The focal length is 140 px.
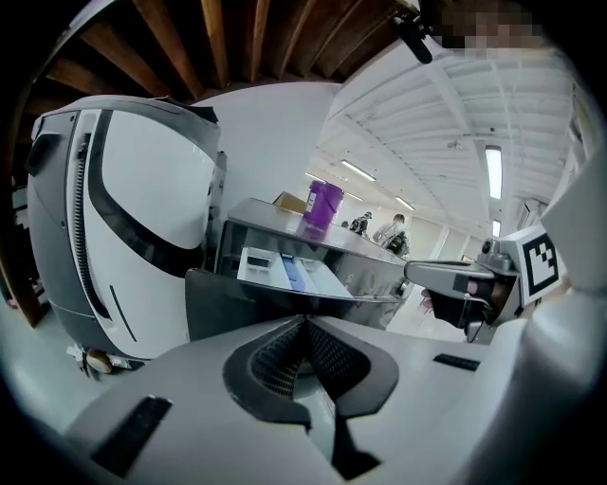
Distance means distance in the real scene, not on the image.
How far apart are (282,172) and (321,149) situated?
287.8 centimetres

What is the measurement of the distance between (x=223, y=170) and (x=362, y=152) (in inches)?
120.81

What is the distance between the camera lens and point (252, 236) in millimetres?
206

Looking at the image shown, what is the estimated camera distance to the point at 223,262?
202 mm

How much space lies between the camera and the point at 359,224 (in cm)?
357.7

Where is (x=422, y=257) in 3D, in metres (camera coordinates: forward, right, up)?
(4.342, 4.418, -0.555)

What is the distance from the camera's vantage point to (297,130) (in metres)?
1.324

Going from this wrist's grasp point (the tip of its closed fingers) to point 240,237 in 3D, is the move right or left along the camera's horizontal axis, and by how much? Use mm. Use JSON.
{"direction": "left", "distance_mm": 99}

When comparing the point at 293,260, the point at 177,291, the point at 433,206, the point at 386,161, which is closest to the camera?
the point at 293,260

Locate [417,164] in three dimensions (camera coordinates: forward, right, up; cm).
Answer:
(223.0, 235.1, 159.3)

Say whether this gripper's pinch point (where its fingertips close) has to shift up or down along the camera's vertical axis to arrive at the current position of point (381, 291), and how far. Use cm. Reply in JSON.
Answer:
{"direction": "down", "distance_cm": 7.1}

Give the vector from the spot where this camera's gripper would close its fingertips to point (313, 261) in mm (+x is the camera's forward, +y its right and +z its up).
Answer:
(140, 11, 18)

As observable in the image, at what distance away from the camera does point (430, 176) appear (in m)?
2.346

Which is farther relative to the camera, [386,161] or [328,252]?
[386,161]

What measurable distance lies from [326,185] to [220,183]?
0.884m

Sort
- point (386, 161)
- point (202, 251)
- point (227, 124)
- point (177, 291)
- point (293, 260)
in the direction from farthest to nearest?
point (386, 161) > point (227, 124) > point (202, 251) > point (177, 291) > point (293, 260)

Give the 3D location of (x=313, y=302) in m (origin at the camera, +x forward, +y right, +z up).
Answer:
(0.113, 0.009, -0.050)

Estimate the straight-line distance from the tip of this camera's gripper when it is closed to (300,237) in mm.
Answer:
133

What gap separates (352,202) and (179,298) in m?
6.814

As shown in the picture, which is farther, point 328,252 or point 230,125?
point 230,125

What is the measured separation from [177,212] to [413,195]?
5036 mm

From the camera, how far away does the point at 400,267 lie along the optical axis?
32.1cm

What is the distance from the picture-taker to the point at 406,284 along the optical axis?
0.350 meters

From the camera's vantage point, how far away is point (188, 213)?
1.096 ft

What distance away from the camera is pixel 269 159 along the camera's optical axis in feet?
4.462

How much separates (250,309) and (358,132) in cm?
296.5
